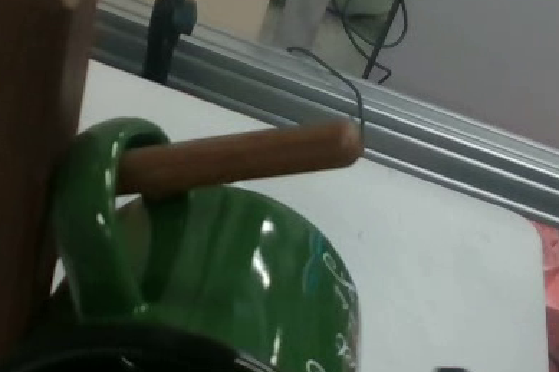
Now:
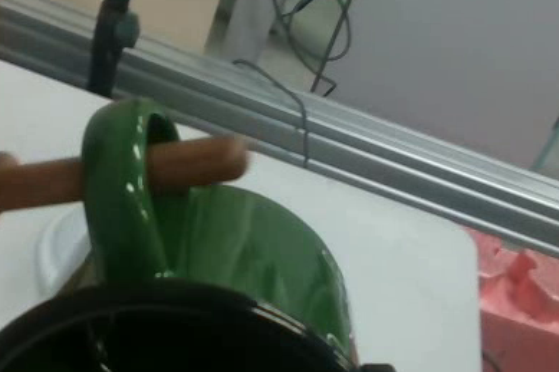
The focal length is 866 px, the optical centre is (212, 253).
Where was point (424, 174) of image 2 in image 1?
[483, 164]
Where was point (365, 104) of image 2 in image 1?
[420, 92]
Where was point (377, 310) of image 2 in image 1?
[438, 303]
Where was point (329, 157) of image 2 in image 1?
[386, 146]
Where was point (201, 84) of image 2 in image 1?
[256, 71]
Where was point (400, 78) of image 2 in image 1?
[457, 65]
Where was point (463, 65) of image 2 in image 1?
[523, 52]
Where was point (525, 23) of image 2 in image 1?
out of view
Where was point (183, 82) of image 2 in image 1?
[237, 70]
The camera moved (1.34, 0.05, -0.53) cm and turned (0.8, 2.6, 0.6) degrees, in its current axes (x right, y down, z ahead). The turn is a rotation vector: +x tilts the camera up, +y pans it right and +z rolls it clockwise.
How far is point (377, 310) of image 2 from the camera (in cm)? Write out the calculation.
Match in image 1: (438, 303)
Lens distortion: small
Corrected for the turn = (438, 303) rotated by (-0.8, -2.6, -0.6) degrees = (397, 312)
Parallax in x = 397 - 377 = 20 px
Pixels from centre = 397 - 212 = 185 px
Depth = (focal length * move right - pixels from centre * move ahead) / parallax = (866 * 1.34 - 185 * (-0.53)) / 20 = (1160.44 - (-98.05)) / 20 = 1258.49 / 20 = 62.9 cm
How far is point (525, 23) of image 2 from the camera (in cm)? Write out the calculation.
Match in image 1: out of view, so can't triangulate
Depth by eye ≈ 108.2 cm
